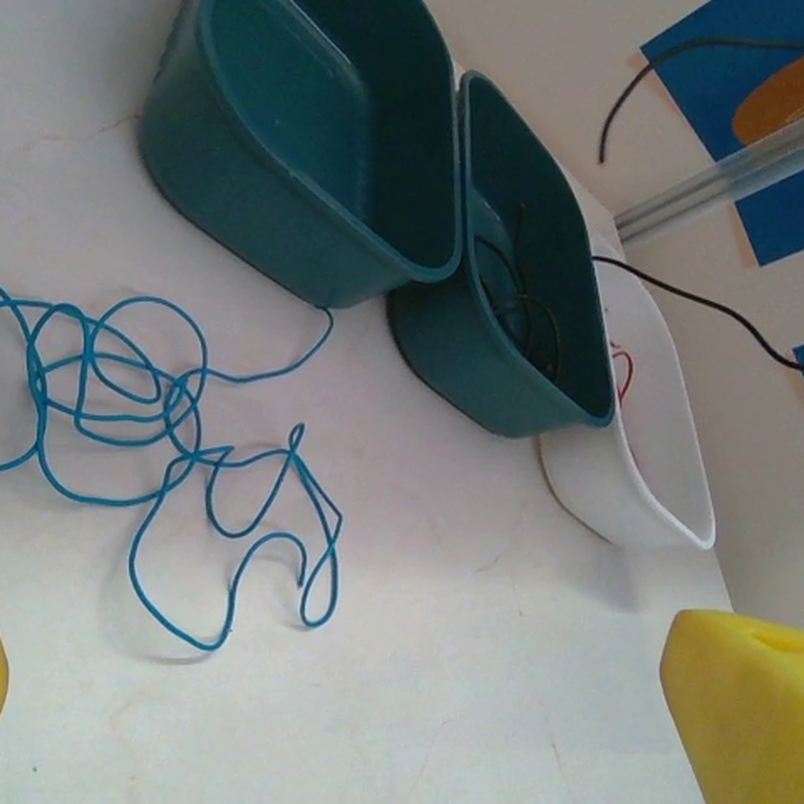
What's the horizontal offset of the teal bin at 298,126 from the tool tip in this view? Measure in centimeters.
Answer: Left 1.7 cm.
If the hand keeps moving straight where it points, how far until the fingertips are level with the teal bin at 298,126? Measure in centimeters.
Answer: Roughly 34.3 cm.
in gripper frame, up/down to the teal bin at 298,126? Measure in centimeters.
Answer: Up 5.1 cm.
